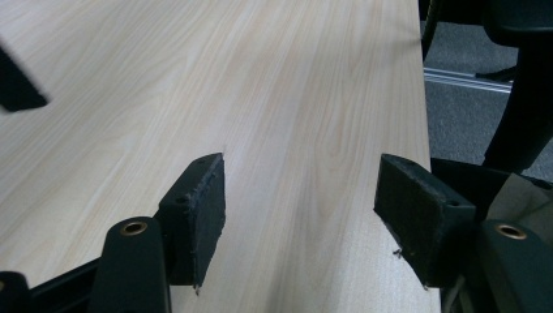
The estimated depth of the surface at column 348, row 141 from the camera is 0.224 m.
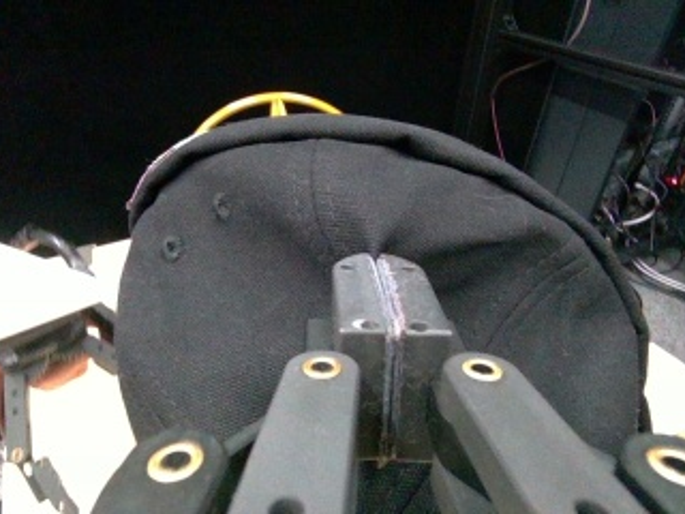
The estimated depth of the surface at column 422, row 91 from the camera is 1.453 m.
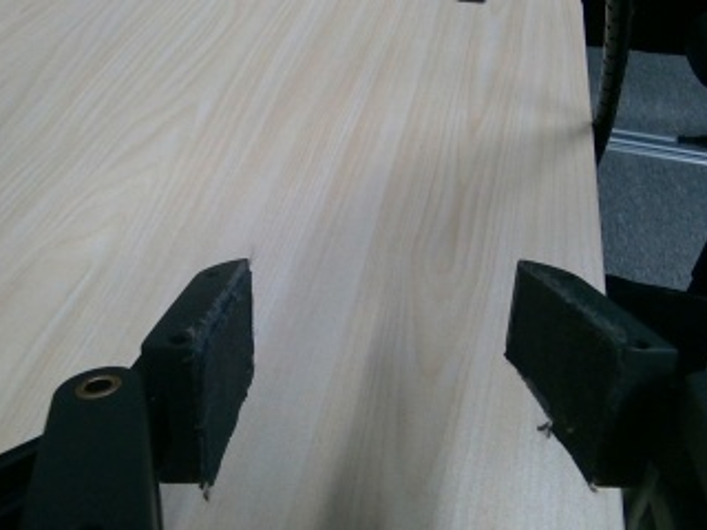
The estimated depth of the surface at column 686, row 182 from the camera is 1.230 m.
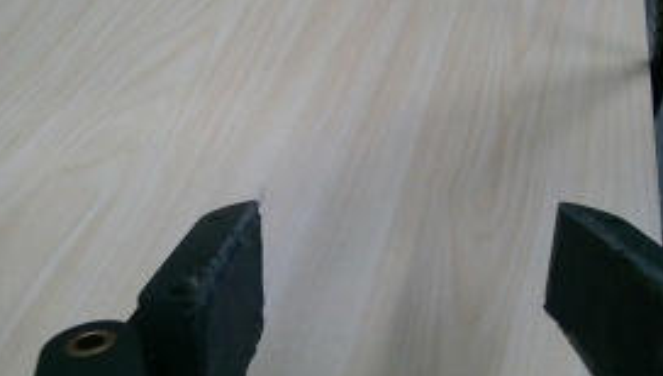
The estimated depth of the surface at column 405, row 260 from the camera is 0.204 m.
